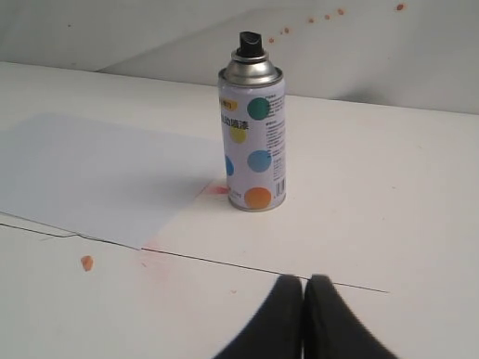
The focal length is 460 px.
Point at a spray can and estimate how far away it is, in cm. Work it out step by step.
Position in the image: (252, 139)
Endpoints: (251, 32), (251, 211)
Size in pixels = 211 - 32 = 179 px
True size ≈ 16.8 cm
Distance from the camera = focal length × true size / size in pixels = 460 × 16.8 / 179 = 43.2 cm
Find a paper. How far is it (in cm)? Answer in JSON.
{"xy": [103, 177], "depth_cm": 51.5}
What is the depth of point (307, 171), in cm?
53.5
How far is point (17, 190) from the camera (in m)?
0.49
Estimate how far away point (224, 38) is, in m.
0.71
